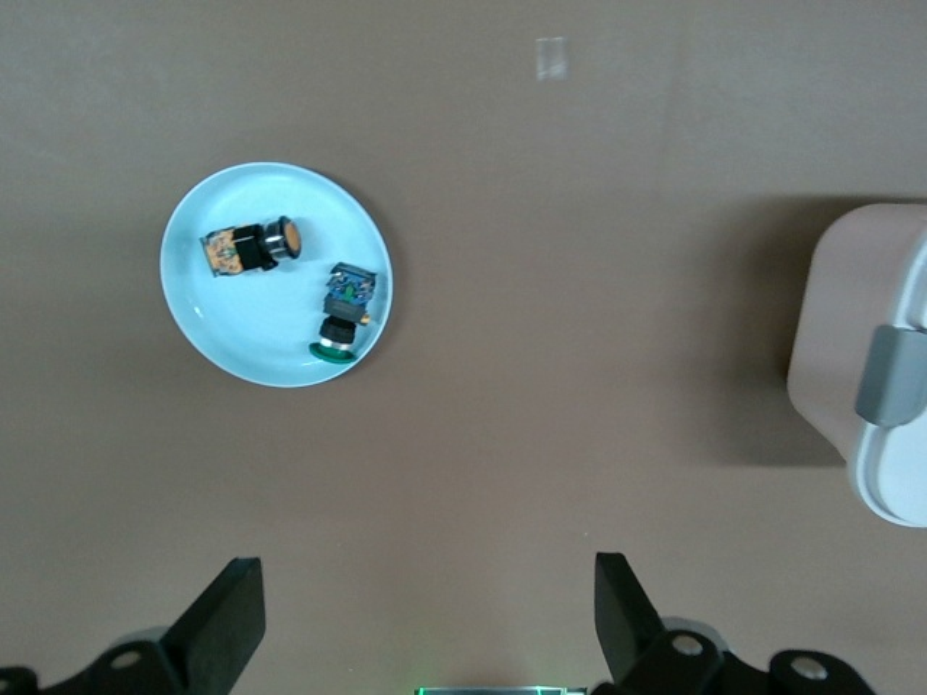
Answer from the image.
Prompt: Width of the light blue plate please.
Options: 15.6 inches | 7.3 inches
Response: 7.3 inches

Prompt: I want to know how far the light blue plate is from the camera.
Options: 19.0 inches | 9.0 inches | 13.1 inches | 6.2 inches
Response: 19.0 inches

